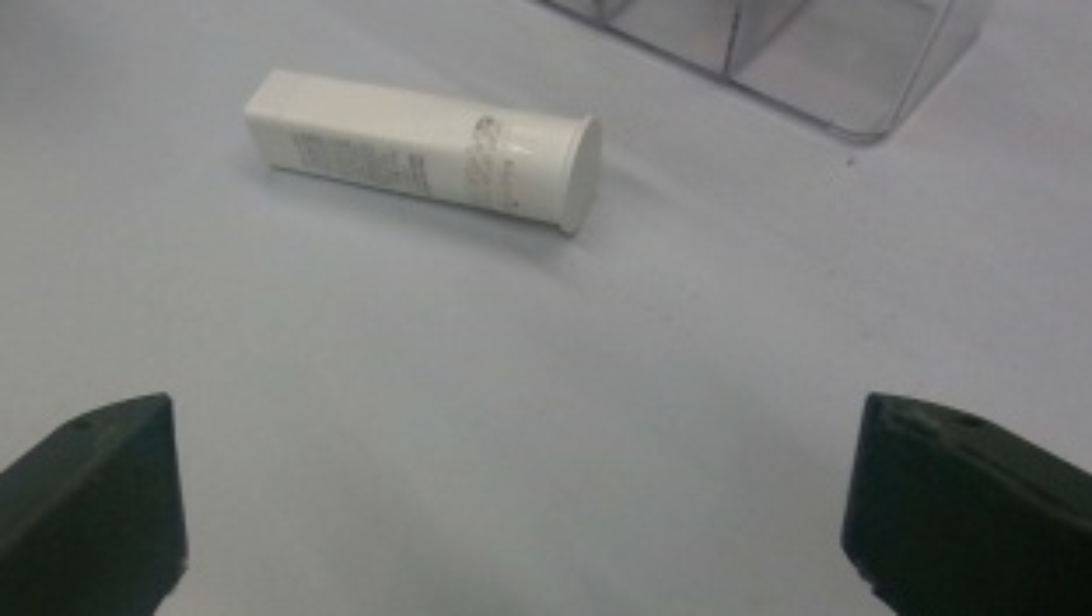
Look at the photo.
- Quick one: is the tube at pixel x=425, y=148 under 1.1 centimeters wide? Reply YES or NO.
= NO
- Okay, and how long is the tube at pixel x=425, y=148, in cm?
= 9.1
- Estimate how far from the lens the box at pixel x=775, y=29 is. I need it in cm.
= 20.1
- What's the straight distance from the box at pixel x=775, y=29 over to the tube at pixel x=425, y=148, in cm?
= 10.2
